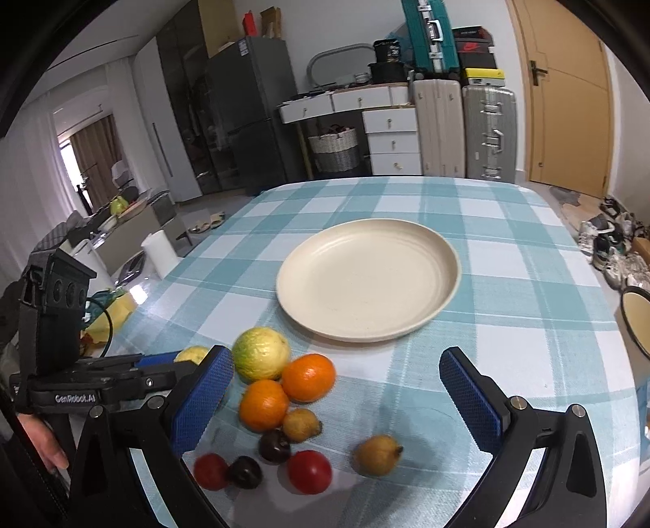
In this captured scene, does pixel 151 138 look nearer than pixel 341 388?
No

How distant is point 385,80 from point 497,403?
1920mm

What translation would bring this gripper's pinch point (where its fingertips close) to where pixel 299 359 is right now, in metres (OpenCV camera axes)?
(-0.031, 0.026, 0.060)

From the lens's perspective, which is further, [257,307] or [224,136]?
[224,136]

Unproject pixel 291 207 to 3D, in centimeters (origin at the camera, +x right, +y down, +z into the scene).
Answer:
(-10.1, -16.5, 54.0)

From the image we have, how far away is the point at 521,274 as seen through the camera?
25.7 centimetres

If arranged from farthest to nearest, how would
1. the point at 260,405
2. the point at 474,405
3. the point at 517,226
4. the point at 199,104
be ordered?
the point at 199,104 > the point at 517,226 > the point at 260,405 > the point at 474,405

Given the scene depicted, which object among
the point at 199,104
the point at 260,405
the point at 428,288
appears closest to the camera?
the point at 260,405

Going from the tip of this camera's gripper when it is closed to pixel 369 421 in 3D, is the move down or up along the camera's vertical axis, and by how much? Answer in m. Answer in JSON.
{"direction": "down", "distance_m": 0.077}

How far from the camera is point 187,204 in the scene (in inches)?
113.62

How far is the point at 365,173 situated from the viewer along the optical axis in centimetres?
191.3

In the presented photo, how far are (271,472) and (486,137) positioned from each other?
1.85 m

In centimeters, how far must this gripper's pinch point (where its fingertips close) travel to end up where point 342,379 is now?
9.9

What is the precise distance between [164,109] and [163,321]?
334.4 centimetres

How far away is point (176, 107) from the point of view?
194.6cm

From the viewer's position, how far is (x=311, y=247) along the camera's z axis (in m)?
0.35

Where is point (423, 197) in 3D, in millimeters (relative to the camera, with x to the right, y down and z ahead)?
(178, -170, 470)

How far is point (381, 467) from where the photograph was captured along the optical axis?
0.13m

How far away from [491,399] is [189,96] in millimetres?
3220

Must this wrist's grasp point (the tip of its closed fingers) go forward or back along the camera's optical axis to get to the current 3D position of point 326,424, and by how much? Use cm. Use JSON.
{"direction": "forward", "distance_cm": 5.1}

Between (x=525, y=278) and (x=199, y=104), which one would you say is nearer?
(x=525, y=278)

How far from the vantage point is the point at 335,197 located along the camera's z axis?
1.776 feet

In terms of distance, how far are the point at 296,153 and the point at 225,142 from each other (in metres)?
0.91

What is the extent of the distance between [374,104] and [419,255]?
163.8 centimetres

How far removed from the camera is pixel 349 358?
227 mm

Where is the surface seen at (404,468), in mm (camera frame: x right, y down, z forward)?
(50, 138, 140)

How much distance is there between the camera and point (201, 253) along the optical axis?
0.46m
